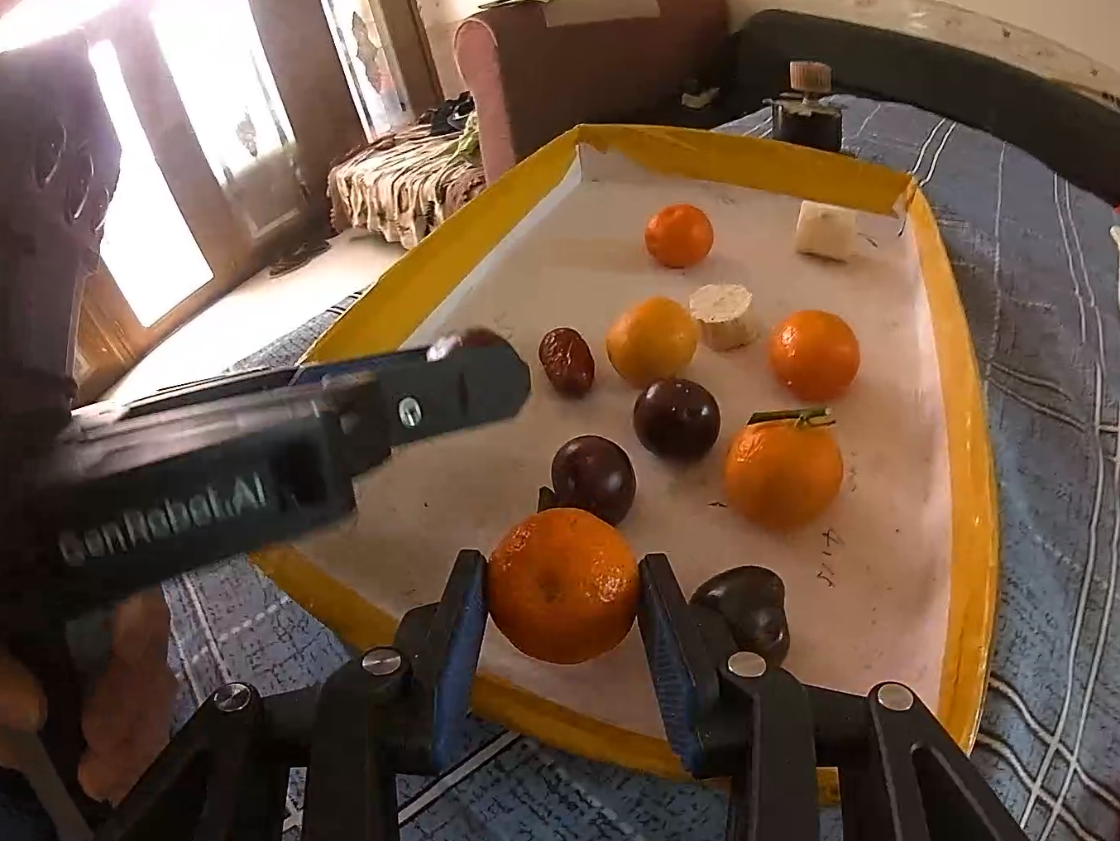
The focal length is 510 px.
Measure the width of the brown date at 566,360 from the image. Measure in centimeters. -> around 1.9 cm
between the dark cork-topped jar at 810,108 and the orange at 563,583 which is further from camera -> the dark cork-topped jar
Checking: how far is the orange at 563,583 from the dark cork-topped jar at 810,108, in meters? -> around 0.390 m
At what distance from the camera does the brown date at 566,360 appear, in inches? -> around 7.4 in
